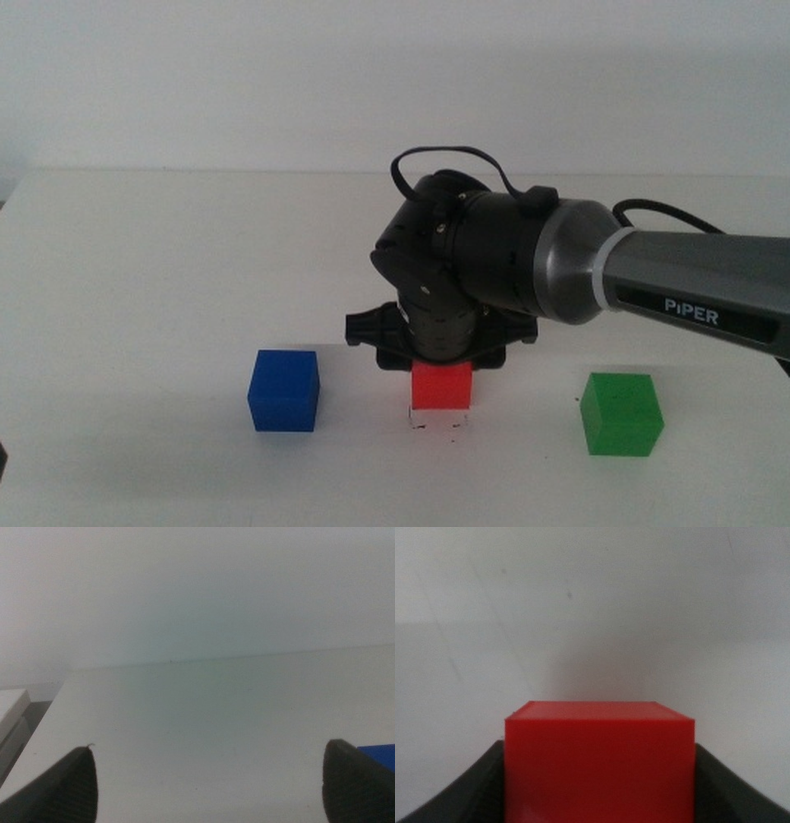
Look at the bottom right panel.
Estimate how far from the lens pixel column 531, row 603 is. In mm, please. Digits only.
153
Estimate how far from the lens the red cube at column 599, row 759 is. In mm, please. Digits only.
106
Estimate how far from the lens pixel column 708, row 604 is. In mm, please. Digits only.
163
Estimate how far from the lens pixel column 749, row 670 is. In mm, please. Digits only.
163
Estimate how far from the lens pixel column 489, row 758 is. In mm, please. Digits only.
102
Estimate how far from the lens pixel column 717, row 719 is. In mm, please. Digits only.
160
